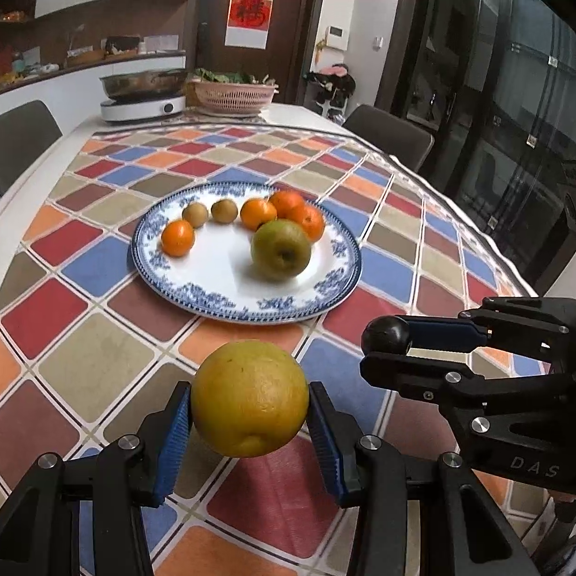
which one is more distant the blue-and-white plate @ column 205, row 297 or the metal pan @ column 145, row 83 -> The more distant is the metal pan.
What width must the gripper clear to close on the green pear-like fruit @ column 280, row 250? -> About 0.049 m, judging by the image.
Ignore everything else; how wide is the large yellow fruit @ column 250, row 398? -> Looks like 0.046 m.
